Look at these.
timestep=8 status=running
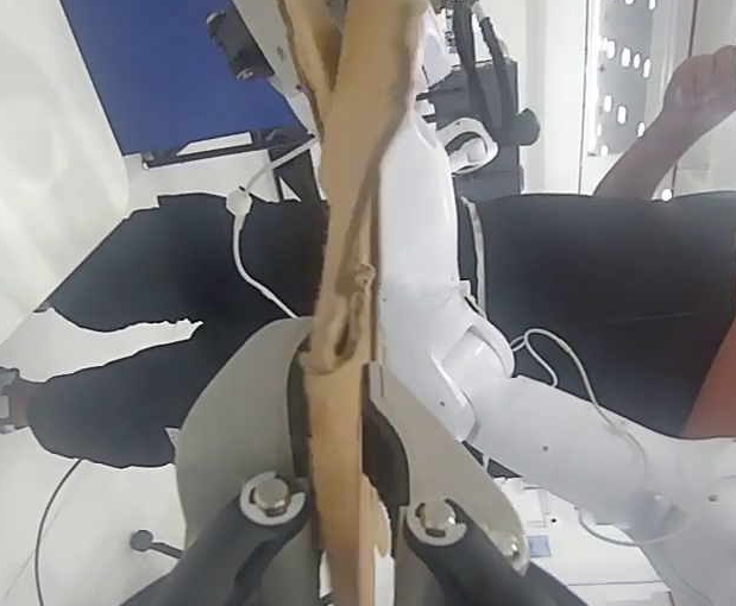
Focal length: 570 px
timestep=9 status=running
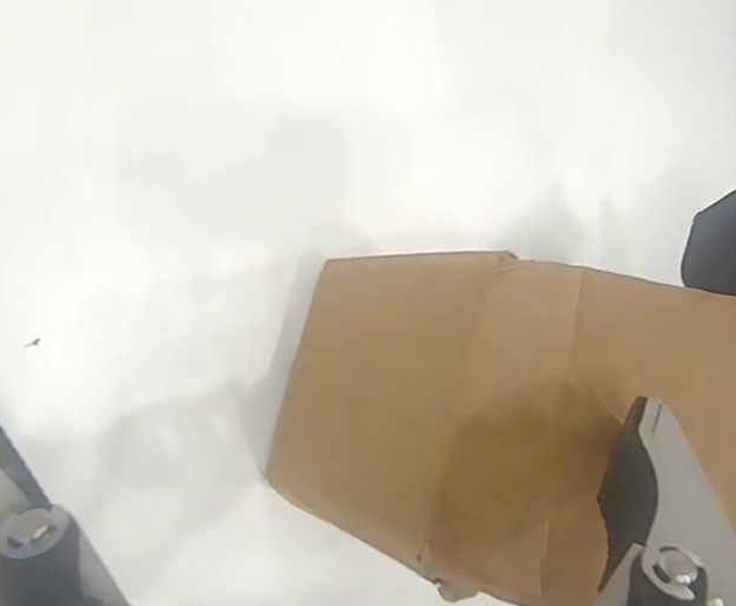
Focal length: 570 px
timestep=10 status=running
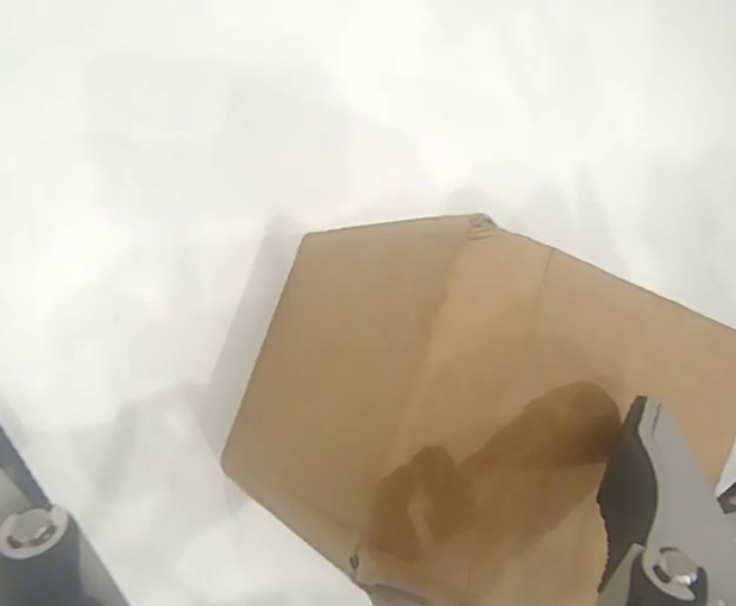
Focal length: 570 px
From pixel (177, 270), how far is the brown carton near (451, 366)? Looks like 91 mm.
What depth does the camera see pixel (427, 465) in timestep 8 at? 100 mm or so.
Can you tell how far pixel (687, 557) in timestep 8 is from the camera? The camera is 423 mm from pixel (687, 557) in timestep 8.
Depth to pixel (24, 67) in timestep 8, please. Maybe 432 mm.
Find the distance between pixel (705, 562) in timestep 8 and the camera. The depth is 410 mm.
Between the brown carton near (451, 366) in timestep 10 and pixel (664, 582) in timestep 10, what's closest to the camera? Pixel (664, 582) in timestep 10, I think.
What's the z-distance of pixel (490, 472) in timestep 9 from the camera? Somewhere near 134 mm.
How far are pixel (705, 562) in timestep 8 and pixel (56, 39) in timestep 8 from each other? I get 661 mm.
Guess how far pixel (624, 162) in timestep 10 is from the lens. About 274 mm from the camera.
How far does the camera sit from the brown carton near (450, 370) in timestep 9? 150 mm or so.
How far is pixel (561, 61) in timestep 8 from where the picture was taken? Roughly 6438 mm from the viewpoint.
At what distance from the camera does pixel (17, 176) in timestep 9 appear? It's roughly 156 mm from the lens.
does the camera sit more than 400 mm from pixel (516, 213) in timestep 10 No.
